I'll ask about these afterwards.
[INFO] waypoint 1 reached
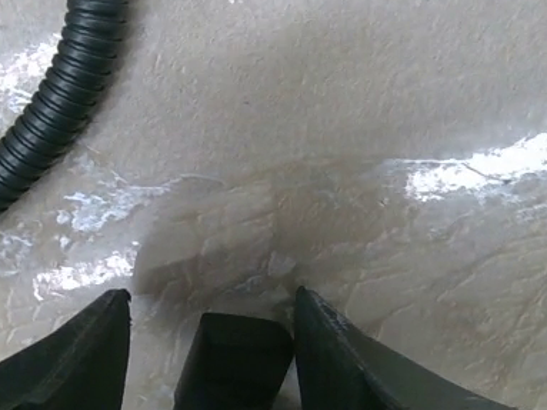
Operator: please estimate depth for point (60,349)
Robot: around 9.6 centimeters
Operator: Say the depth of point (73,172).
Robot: around 14.6 centimeters
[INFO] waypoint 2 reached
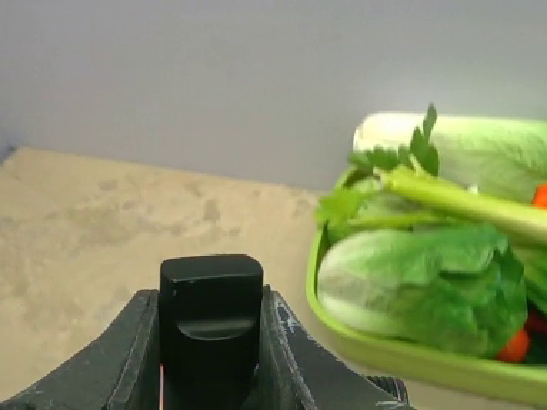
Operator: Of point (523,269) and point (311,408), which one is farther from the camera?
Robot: point (523,269)
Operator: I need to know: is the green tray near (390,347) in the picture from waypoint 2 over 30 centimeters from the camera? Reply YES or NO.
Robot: YES
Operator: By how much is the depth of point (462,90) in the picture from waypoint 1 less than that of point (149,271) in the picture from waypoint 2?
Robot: 55.7 centimeters
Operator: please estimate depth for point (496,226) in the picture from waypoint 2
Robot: around 52.8 centimeters
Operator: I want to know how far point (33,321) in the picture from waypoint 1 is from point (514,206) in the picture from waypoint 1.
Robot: around 13.5 centimeters
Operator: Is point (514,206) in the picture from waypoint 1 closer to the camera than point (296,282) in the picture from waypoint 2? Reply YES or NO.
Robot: YES
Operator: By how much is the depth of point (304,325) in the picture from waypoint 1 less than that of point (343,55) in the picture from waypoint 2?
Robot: 52.8 centimeters
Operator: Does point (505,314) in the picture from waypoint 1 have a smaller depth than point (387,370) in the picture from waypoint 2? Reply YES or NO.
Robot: YES
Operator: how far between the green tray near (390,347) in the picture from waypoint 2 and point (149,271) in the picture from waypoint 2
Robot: around 32.4 centimeters
